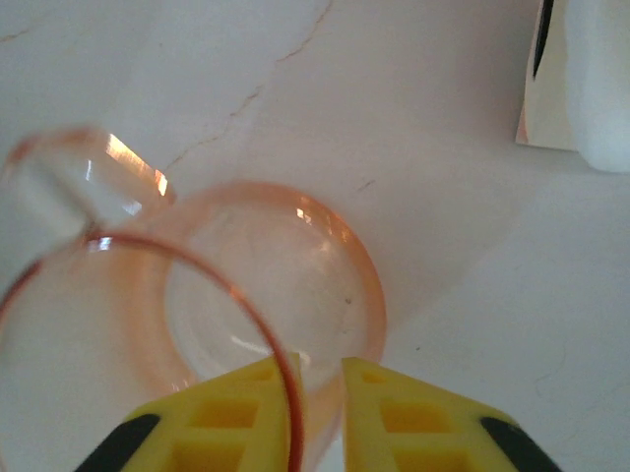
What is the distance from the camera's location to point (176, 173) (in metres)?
0.173

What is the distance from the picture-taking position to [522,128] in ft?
0.450

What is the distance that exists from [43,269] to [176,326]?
7.9 cm

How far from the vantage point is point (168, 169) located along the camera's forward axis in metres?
0.173

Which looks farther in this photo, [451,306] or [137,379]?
[137,379]

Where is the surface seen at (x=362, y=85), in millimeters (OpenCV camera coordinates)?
(19, -59, 150)

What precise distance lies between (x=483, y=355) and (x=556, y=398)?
0.029 meters

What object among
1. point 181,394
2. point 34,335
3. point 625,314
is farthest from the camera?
point 34,335

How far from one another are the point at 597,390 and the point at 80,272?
22.1cm

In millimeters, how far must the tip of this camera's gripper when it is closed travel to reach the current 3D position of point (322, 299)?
61

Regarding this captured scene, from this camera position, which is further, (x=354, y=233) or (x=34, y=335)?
(x=34, y=335)

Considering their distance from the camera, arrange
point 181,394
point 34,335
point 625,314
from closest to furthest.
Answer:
point 181,394 → point 625,314 → point 34,335

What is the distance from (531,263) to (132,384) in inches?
7.19

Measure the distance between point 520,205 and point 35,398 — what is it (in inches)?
9.83

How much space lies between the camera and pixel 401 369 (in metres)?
0.154

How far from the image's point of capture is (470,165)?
143mm

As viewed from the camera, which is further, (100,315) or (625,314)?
(100,315)

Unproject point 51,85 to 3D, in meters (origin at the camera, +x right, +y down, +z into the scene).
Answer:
(-0.127, -0.074, 0.186)

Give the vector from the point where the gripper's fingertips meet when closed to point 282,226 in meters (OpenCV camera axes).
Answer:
(-0.014, -0.037, 0.063)

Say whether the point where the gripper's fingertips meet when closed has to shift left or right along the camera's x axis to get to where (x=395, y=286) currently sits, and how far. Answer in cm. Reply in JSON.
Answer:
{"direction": "right", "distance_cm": 3.1}

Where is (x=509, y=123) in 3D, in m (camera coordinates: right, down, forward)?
(0.071, -0.041, 0.138)

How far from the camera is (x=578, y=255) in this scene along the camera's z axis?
0.446 feet

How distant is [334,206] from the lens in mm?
156

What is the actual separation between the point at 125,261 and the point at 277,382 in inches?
5.02

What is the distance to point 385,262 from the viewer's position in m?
0.153

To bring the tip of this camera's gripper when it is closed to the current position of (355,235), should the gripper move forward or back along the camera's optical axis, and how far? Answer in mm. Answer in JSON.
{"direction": "forward", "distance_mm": 61}

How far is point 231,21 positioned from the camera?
16.2 cm
